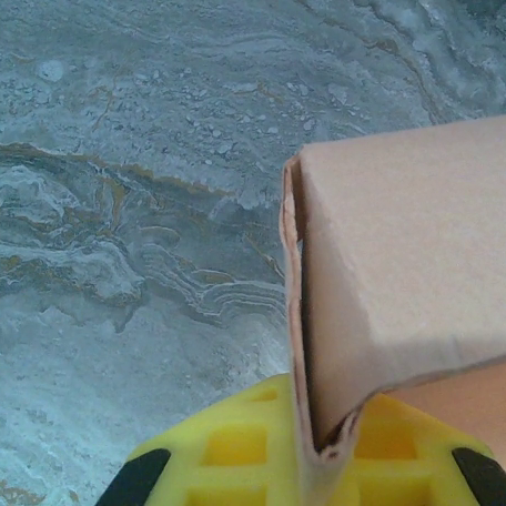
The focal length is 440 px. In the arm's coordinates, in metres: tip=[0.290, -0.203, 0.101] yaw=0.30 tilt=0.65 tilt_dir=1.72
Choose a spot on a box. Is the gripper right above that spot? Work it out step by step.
Box: at (469, 256)
Going straight down, the gripper lands at: (285, 368)
Gap right in the picture: about 0.025 m
Gap up in the picture: about 0.028 m
Picture right, in the arm's axes = (cos(yaw), sin(yaw)) = (cos(0.30), sin(0.30)) = (0.955, 0.296)
Picture up, in the arm's axes = (-sin(yaw), cos(yaw)) = (-0.296, 0.955)
Move = gap right * picture right + gap up * picture up = 0.025 * (0.955, 0.296) + 0.028 * (-0.296, 0.955) = (0.016, 0.034) m
Goal = tip + move = (0.290, -0.203) + (0.016, 0.034) = (0.306, -0.169) m
Length of the move = sqrt(0.016^2 + 0.034^2) = 0.038 m
Lined up (within 0.02 m)? 0.038 >= 0.02, so no
